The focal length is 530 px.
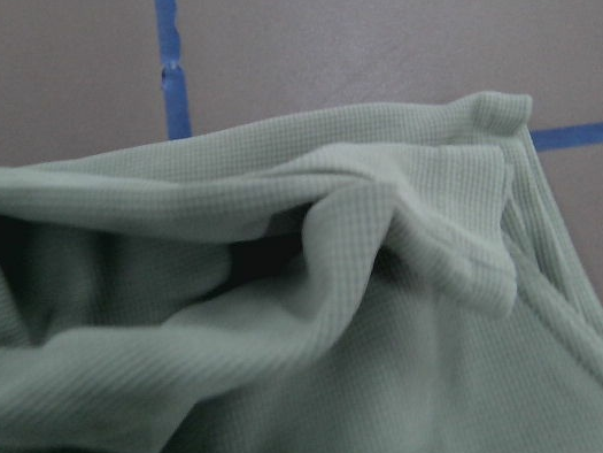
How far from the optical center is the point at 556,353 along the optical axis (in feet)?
0.650

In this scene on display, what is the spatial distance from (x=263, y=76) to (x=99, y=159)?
8.1 cm

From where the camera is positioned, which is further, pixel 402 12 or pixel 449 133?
pixel 402 12

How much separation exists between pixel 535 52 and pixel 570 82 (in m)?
0.021

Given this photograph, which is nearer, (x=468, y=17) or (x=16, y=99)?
(x=16, y=99)

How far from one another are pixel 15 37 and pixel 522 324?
250 millimetres

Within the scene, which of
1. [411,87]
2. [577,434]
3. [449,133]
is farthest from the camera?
[411,87]

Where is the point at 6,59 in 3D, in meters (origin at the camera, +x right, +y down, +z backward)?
(-0.134, -0.076, -0.234)

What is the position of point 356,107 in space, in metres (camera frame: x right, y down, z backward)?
(0.022, -0.049, -0.217)

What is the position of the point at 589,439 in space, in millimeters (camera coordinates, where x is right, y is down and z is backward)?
(98, 73, -187)

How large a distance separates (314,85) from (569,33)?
127 millimetres

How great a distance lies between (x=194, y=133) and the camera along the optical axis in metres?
0.224

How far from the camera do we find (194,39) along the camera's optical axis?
0.798 feet

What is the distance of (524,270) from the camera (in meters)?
0.208

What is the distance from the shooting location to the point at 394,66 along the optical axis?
0.798 feet

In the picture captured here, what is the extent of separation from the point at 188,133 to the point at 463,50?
0.134m

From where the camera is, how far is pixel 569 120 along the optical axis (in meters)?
0.237

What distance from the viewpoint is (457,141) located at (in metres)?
0.218

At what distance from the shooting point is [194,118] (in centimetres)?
22.7

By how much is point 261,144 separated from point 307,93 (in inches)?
1.54

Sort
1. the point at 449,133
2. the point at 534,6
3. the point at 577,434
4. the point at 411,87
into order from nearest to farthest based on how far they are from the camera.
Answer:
the point at 577,434 → the point at 449,133 → the point at 411,87 → the point at 534,6

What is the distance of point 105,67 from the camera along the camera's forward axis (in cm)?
23.5
